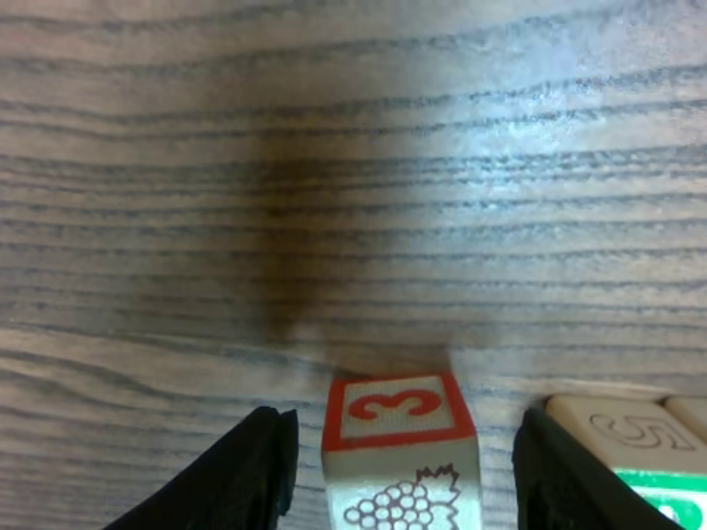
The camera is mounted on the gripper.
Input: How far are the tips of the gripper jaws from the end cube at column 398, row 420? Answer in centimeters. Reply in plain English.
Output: Measured at the fingertips, my distance to the end cube at column 398, row 420 is 0.4 cm.
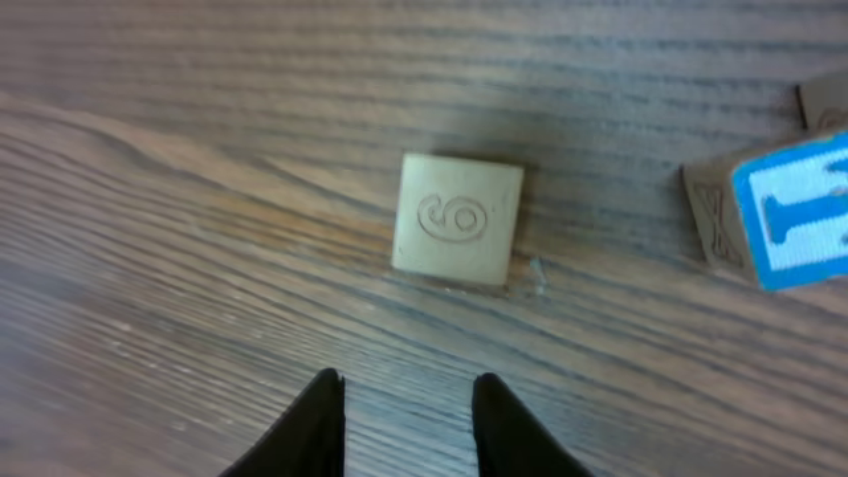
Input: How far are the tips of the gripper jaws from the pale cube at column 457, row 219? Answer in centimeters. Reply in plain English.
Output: Measured at the fingertips, my distance to the pale cube at column 457, row 219 is 4.3 cm.
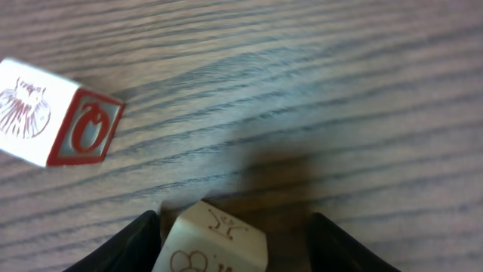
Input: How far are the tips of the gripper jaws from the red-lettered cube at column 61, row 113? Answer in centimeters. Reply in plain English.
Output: Measured at the fingertips, my distance to the red-lettered cube at column 61, row 113 is 7.3 cm.
